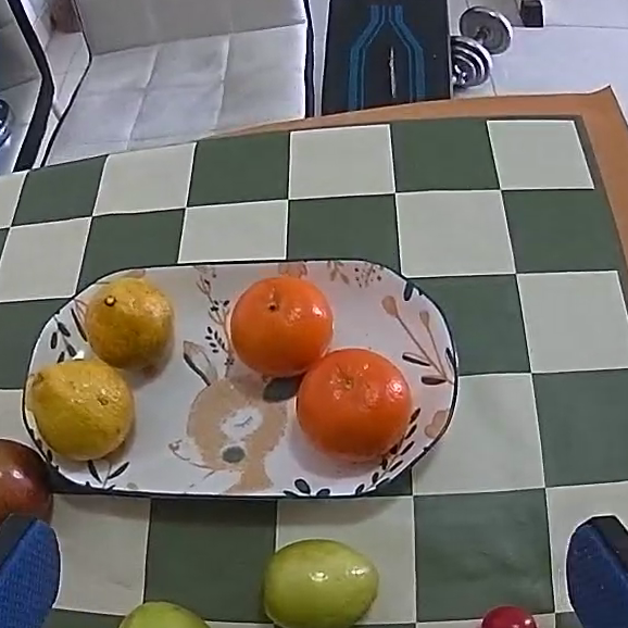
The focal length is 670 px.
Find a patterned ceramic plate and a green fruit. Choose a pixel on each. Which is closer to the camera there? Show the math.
Patterned ceramic plate: pixel (215, 429), depth ≈ 40.6 cm
Green fruit: pixel (317, 586), depth ≈ 31.8 cm
Compare the depths: 31.8 < 40.6
Answer: green fruit
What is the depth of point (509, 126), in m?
0.504
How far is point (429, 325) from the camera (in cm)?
40.3
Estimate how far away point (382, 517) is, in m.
0.375
